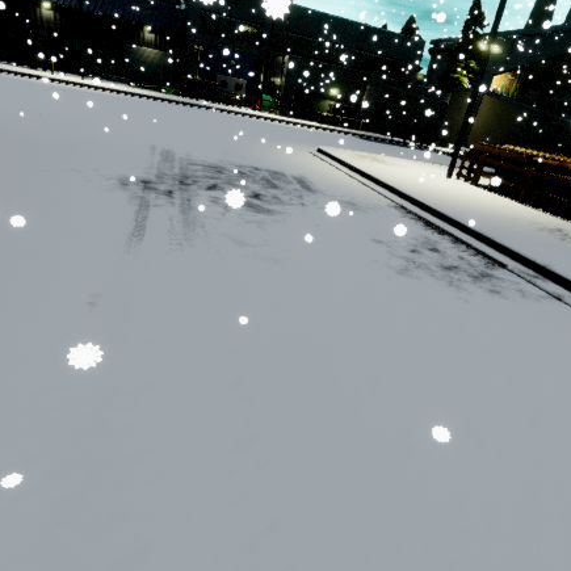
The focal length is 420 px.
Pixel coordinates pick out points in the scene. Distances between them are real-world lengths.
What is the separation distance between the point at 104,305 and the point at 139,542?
8.33 ft

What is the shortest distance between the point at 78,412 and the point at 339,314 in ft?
9.22

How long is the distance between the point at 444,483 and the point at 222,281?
328 cm

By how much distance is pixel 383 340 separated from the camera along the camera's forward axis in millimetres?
4411

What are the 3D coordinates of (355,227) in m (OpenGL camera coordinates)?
(1.43, 1.17, -8.43)

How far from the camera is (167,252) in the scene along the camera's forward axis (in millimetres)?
5662

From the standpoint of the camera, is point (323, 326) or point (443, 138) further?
point (443, 138)

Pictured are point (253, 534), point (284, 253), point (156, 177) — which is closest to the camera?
point (253, 534)

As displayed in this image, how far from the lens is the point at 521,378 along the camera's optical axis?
163 inches

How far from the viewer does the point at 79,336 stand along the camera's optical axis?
3.70m

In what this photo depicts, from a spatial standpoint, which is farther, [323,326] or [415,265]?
[415,265]

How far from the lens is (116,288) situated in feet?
15.1

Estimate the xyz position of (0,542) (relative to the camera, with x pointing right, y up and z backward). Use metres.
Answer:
(-1.35, -1.22, -2.11)

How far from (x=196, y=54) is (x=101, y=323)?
44113 mm

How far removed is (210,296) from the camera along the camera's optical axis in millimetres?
4723

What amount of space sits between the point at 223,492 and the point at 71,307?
8.16ft

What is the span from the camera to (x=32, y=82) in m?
26.5

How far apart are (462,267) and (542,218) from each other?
668 centimetres

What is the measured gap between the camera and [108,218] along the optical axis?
256 inches

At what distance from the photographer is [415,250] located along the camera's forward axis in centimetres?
772

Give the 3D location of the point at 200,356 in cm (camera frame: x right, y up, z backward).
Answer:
(-72, -61, -369)

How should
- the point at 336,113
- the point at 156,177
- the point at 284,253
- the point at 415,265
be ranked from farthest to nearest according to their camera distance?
the point at 336,113
the point at 156,177
the point at 415,265
the point at 284,253

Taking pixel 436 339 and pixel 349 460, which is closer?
pixel 349 460
